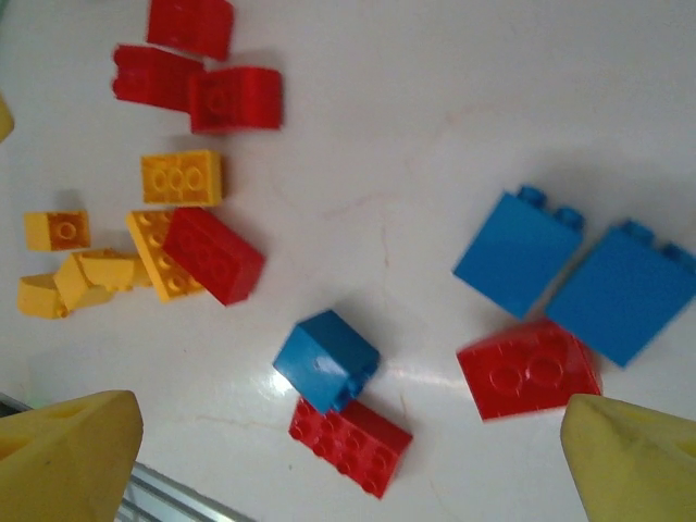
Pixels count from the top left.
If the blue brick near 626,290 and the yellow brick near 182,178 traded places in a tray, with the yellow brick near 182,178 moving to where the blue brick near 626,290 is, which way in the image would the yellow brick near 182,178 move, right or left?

Right

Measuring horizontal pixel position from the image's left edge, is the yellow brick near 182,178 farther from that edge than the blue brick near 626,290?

No

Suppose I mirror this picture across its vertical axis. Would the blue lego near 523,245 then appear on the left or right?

Left

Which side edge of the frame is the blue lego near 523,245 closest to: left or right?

Right

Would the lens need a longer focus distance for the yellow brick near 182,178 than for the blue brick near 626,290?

Yes

